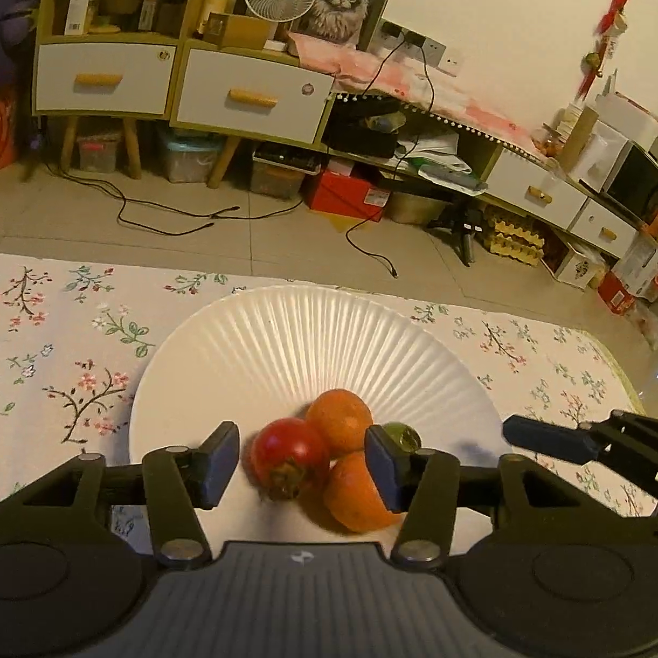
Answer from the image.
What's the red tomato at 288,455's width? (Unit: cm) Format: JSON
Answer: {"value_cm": 4}
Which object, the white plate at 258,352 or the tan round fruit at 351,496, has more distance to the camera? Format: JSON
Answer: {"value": "white plate"}
